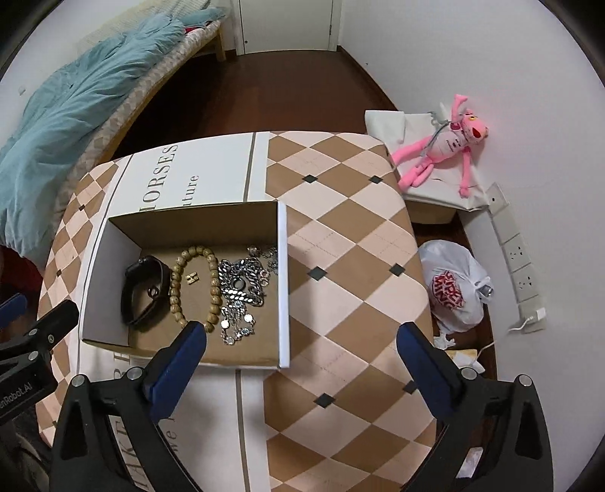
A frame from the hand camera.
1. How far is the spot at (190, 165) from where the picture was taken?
283 mm.
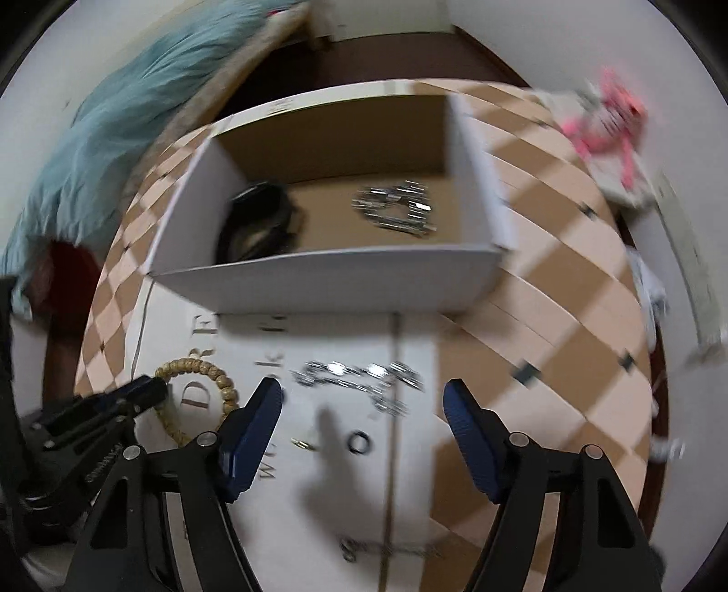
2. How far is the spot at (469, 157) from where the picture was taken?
121 mm.
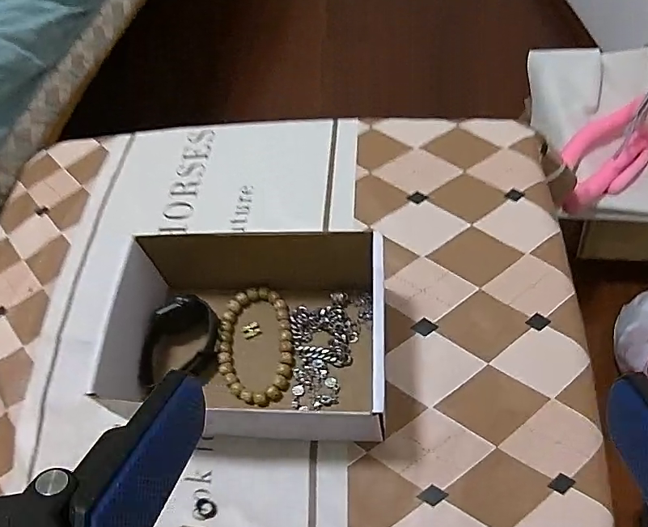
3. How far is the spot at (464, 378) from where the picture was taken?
325 mm.
